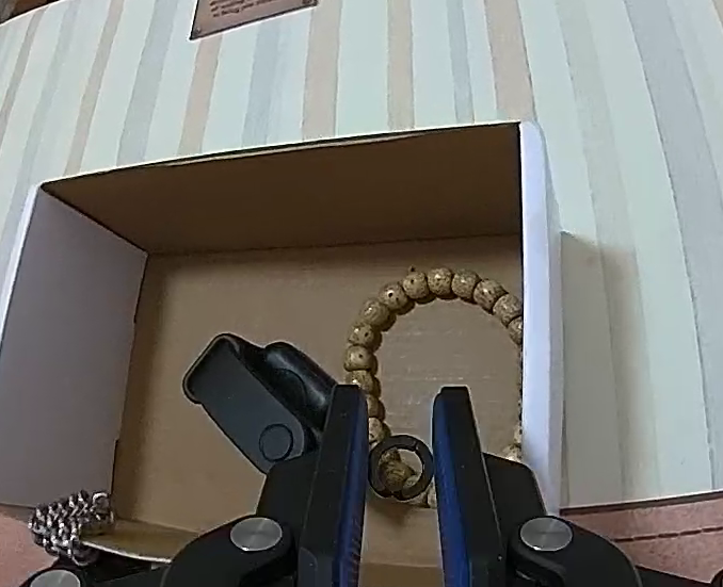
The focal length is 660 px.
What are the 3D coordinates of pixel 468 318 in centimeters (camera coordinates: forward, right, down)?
(22.2, 3.6, 0.8)

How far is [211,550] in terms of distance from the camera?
3.10 inches

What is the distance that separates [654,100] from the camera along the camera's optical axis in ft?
0.731

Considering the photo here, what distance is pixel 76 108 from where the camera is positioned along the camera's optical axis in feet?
1.116

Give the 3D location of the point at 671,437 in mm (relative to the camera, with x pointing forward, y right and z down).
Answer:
(188, 96, 47)

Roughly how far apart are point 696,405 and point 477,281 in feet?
0.277

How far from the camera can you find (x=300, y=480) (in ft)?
0.317

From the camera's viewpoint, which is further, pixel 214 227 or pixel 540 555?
pixel 214 227

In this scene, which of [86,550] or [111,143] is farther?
[111,143]

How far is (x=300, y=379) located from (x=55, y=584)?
11.9 cm

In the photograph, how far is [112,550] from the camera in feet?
0.595

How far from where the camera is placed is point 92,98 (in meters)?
0.337

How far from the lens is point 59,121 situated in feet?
1.122

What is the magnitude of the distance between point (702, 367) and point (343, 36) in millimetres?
206

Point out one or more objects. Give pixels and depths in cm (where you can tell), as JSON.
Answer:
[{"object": "beads", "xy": [434, 286], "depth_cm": 22.4}, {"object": "small dark ring", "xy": [400, 465]}, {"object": "chain", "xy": [70, 522]}, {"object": "watch", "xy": [258, 392], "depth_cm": 18.4}]

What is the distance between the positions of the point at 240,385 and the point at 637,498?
126mm

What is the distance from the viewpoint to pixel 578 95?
0.234 metres

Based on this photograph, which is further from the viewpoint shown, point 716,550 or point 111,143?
point 111,143
